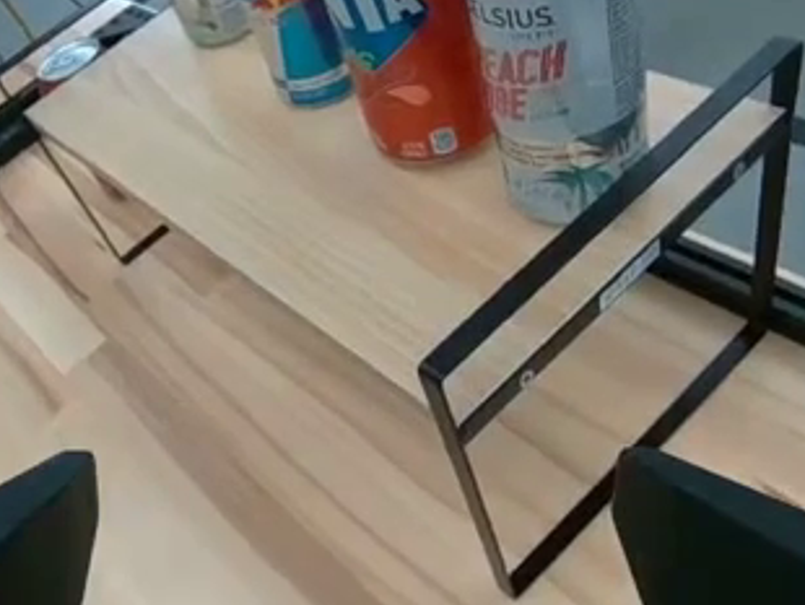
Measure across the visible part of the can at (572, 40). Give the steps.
Real size ≈ 5.4 cm
Endpoints: (479, 43), (640, 38)
Size in pixels = √((640 - 479)² + (43 - 38)²) = 161 px
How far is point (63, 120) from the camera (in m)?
0.539
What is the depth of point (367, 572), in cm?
43.4
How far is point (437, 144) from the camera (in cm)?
37.5
